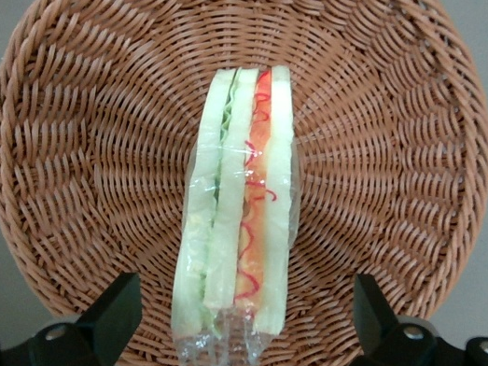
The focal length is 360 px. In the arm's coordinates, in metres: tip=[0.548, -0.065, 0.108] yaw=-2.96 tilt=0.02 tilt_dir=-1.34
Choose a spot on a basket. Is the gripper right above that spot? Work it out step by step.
Basket: pixel (88, 121)
Spot straight below the gripper: (249, 279)
Error right in the image ≈ -0.116 m
Error up in the image ≈ 0.069 m
Image right, in the arm's axes = (cos(yaw), sin(yaw)) = (cos(-2.96), sin(-2.96)) = (-0.984, -0.181)
Image up, in the arm's axes = (-sin(yaw), cos(yaw)) = (0.181, -0.984)
Move = error right × image right + error up × image up = -0.116 × (-0.984, -0.181) + 0.069 × (0.181, -0.984) = (0.127, -0.047) m
Goal = tip + move = (0.548, -0.065) + (0.127, -0.047) = (0.675, -0.112) m
Distance to move = √(0.127² + (-0.047)²) = 0.135 m
Lined up (within 0.02 m)? 0.135 ≥ 0.02, so no
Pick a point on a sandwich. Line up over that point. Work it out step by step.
Sandwich: pixel (241, 243)
Spot straight below the gripper: (249, 279)
Error right in the image ≈ -0.004 m
Error up in the image ≈ 0.018 m
Image right, in the arm's axes = (cos(yaw), sin(yaw)) = (cos(-2.96), sin(-2.96)) = (-0.984, -0.181)
Image up, in the arm's axes = (-sin(yaw), cos(yaw)) = (0.181, -0.984)
Move = error right × image right + error up × image up = -0.004 × (-0.984, -0.181) + 0.018 × (0.181, -0.984) = (0.007, -0.017) m
Goal = tip + move = (0.548, -0.065) + (0.007, -0.017) = (0.555, -0.082) m
Distance to move = √(0.007² + (-0.017)²) = 0.018 m
Lined up before the move (within 0.02 m)? 0.018 < 0.02, so yes
